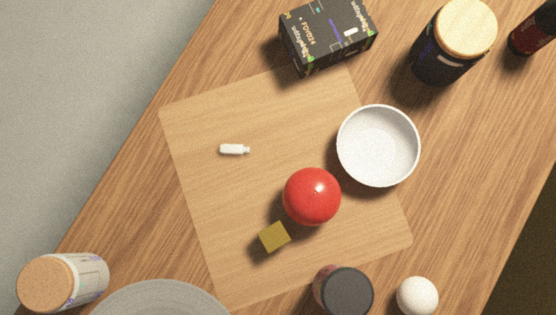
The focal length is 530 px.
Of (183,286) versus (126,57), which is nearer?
(183,286)

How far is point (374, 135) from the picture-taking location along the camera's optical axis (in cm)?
79.5

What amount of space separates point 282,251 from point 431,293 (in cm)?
21.2

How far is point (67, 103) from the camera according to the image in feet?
5.353

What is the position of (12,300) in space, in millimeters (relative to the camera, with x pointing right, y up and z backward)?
(-771, -414, -1531)

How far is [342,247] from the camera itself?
77.0cm

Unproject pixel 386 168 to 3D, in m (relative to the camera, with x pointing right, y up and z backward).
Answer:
(0.162, -0.016, -0.786)

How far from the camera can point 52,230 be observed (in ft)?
5.139

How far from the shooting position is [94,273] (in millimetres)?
687

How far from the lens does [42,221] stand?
1.570m

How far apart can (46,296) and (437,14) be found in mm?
605

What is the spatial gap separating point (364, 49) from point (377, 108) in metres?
0.100

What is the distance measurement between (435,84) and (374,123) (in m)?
0.110

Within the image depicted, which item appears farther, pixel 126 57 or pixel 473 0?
pixel 126 57

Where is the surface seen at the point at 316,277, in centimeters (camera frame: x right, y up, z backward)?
(5.3, -16.7, -73.6)

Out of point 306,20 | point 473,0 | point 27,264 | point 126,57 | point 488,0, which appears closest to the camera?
point 27,264

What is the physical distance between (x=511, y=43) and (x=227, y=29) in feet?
1.447

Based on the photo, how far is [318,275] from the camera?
717 mm

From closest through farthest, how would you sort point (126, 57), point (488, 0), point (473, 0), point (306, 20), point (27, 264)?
point (27, 264), point (473, 0), point (306, 20), point (488, 0), point (126, 57)

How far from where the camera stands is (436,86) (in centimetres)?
80.9

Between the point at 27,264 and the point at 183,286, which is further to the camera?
the point at 183,286

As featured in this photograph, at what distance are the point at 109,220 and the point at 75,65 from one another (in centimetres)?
103.6

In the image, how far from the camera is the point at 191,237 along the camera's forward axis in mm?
769
